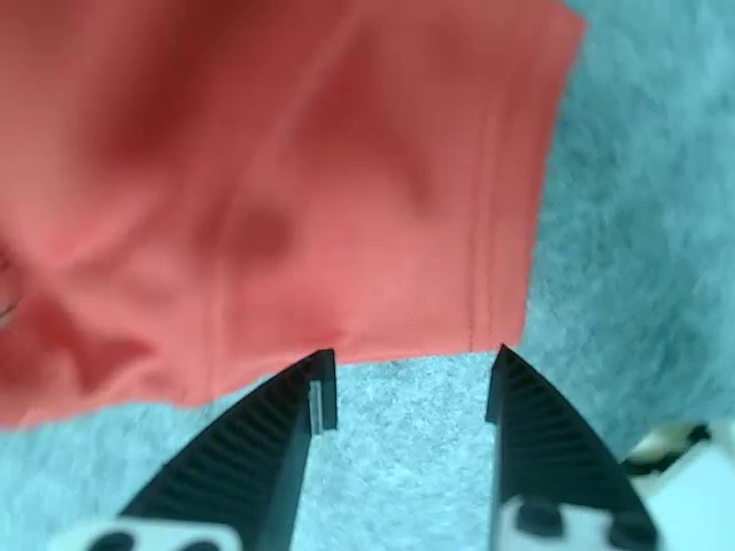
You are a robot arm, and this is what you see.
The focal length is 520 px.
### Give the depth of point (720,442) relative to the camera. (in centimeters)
Roughly 20.0 centimeters

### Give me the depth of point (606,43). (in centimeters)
Roughly 14.1 centimeters

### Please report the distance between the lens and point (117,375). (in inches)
Roughly 5.8 inches

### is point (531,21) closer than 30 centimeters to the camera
Yes

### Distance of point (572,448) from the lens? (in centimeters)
Roughly 9.4 centimeters

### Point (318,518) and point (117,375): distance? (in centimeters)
Roughly 10.6 centimeters

